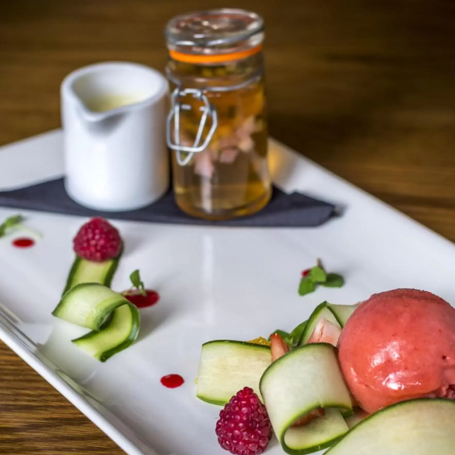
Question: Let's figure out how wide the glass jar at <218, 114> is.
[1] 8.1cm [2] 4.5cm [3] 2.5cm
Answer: [2] 4.5cm

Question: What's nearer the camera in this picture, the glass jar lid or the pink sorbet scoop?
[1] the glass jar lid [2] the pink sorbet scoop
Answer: [2] the pink sorbet scoop

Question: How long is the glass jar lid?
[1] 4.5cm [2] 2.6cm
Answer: [1] 4.5cm

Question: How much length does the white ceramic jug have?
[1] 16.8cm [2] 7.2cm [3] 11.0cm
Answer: [2] 7.2cm

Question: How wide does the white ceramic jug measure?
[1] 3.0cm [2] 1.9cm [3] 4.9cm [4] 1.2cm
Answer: [3] 4.9cm

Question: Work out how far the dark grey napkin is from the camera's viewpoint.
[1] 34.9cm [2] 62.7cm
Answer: [2] 62.7cm

